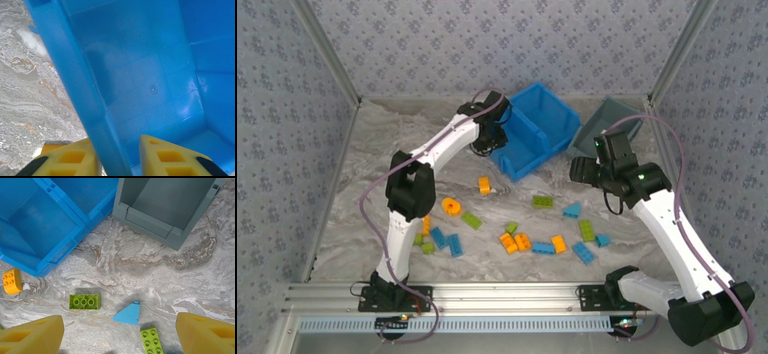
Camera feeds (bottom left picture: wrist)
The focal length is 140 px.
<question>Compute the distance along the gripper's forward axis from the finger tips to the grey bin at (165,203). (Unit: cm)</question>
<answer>It's 29.1 cm.</answer>
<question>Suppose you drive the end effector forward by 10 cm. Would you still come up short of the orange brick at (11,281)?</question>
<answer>yes</answer>
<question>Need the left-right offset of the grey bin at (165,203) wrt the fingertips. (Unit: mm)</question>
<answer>Looks like 110 mm to the right.</answer>
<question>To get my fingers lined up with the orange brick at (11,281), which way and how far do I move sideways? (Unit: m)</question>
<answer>About 0.253 m to the left, I think.</answer>
